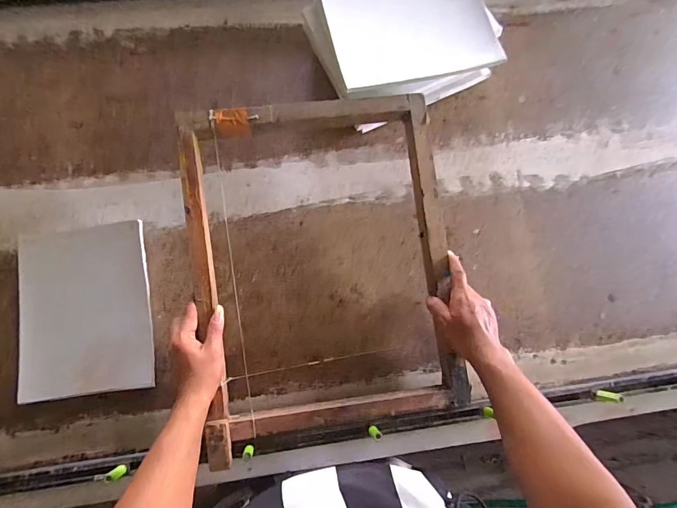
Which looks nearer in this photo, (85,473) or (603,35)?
(85,473)

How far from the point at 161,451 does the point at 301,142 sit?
0.537 meters

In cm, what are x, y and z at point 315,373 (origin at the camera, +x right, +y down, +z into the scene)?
(-4.0, 19.9, 63.7)

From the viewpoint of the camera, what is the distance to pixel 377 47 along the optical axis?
26.31 inches

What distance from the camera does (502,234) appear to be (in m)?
0.727

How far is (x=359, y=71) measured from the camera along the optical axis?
0.647 metres

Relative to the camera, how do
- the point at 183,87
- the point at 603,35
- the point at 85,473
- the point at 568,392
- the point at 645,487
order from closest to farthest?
the point at 85,473 → the point at 568,392 → the point at 183,87 → the point at 603,35 → the point at 645,487

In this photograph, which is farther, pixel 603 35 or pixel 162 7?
pixel 603 35

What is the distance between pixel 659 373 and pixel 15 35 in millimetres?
1251

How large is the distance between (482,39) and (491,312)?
0.445 m

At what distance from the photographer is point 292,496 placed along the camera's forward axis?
17.52 inches

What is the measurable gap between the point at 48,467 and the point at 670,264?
107.0 centimetres

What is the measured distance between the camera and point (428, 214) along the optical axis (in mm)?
635

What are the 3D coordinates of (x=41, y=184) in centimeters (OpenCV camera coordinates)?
(-50.8, -11.7, 65.0)

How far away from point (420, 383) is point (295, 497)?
28.5 centimetres

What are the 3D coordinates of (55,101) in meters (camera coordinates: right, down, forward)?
(-0.498, -0.266, 0.678)

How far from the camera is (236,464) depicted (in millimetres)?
590

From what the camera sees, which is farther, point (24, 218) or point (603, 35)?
point (603, 35)

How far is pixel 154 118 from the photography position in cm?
69.4

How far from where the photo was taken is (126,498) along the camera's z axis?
1.304 feet

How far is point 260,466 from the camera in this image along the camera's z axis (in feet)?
1.968

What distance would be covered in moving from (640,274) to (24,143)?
1097 mm

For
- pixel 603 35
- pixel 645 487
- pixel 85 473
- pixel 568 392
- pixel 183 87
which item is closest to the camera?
pixel 85 473
